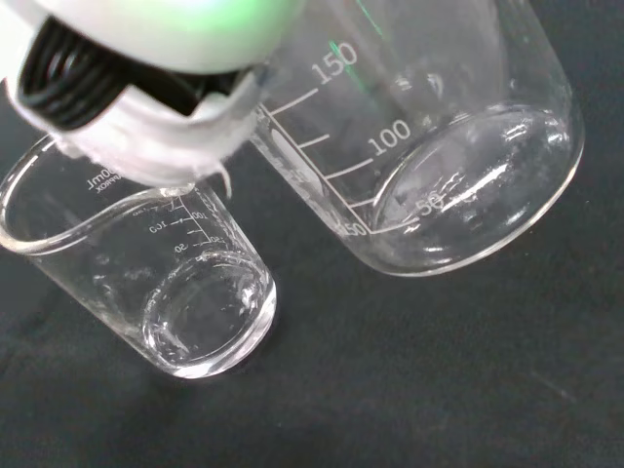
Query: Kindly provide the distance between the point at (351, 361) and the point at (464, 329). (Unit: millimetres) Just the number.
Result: 44
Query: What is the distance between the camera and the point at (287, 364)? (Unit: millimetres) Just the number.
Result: 236
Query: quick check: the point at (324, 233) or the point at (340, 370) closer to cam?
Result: point at (340, 370)
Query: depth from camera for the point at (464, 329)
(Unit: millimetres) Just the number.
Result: 220
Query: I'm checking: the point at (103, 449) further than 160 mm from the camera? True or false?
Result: true
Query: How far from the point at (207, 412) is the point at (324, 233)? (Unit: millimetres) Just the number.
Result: 94
